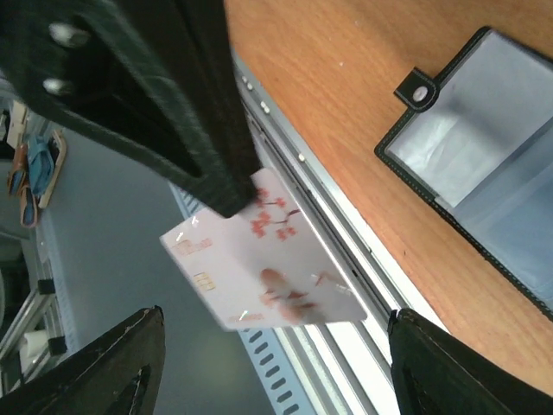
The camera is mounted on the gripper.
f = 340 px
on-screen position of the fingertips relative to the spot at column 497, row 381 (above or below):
above
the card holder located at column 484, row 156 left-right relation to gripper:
right
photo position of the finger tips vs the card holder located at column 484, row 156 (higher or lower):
lower
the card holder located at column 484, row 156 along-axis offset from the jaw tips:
4.9 in
